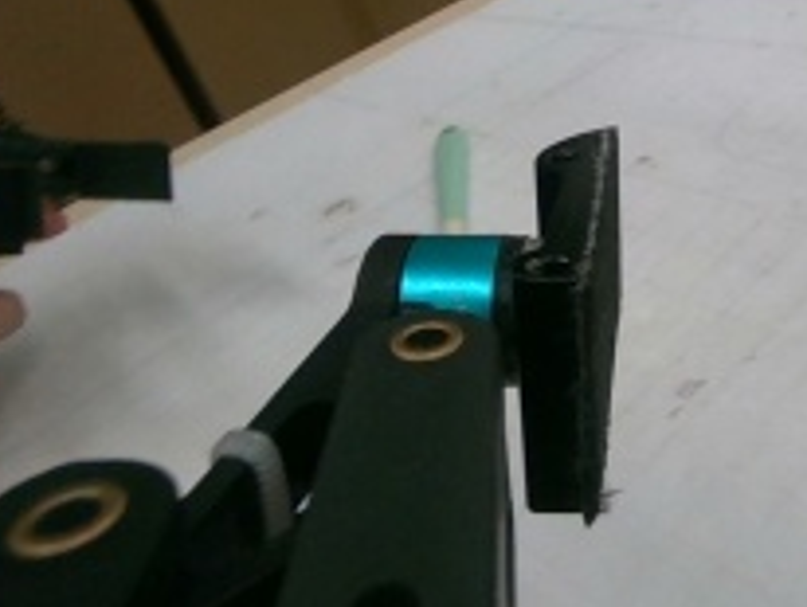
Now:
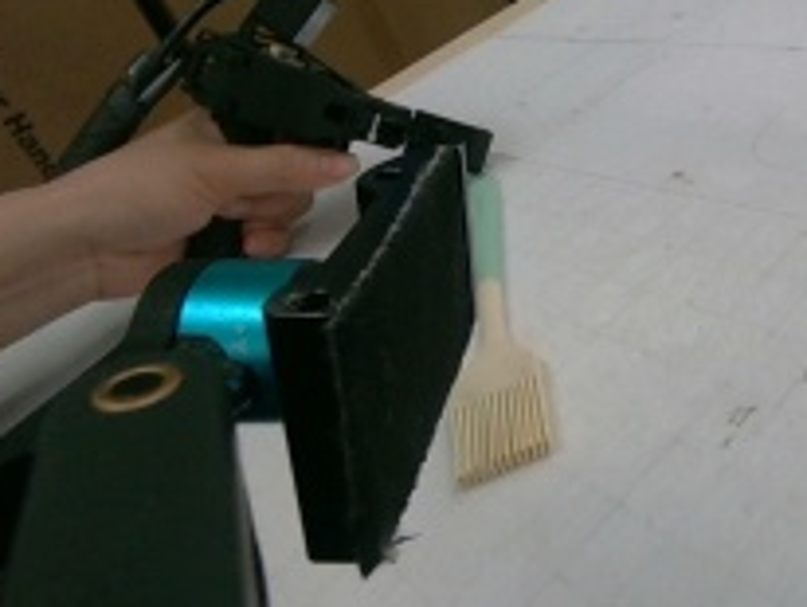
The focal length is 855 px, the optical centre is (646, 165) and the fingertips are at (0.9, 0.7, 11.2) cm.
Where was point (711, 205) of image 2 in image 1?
[673, 190]
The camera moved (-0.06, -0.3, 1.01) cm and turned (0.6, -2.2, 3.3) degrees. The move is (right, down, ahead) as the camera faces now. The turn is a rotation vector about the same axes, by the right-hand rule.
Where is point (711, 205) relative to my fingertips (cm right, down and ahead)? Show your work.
In image 1: (673, 190)
Lens distortion: small
Without the rotation = (673, 190) rotated by (-0.6, 2.2, -3.3) degrees = (708, 196)
Shift in y = 196 - 205 = -9 px, too small to triangulate
Depth ≈ 33.9 cm
Right of the camera = (x - centre x) × depth / focal length = (711 - 646) × 33.9 / 855 = 2.6 cm
Down from the camera = (y - centre y) × depth / focal length = (205 - 165) × 33.9 / 855 = 1.6 cm
Offset = (right, down, depth) - fingertips = (2.6, 1.6, 33.9) - (0.9, 0.7, 11.2) = (1.7, 0.9, 22.7) cm
Would the fingertips close on that exact spot? no
